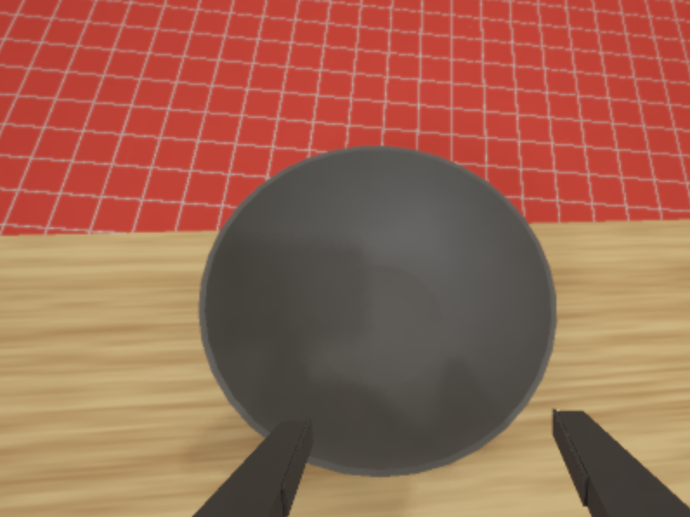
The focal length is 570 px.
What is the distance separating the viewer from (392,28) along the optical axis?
0.443 m

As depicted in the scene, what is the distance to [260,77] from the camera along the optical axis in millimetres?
419

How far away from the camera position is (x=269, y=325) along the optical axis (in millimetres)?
317

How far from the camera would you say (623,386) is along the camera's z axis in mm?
312

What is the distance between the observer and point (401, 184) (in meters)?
0.335

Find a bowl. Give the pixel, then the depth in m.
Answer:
[378, 309], 0.332 m

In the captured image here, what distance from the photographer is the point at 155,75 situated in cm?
42.0

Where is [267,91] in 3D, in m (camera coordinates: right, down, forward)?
(-0.052, -0.118, 0.413)

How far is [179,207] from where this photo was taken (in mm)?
371

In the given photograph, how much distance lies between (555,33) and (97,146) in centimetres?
34.9

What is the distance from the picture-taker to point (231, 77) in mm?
419

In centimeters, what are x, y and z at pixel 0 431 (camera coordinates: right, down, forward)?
(-17.0, 8.7, 31.1)

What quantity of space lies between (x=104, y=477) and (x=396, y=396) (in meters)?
0.149
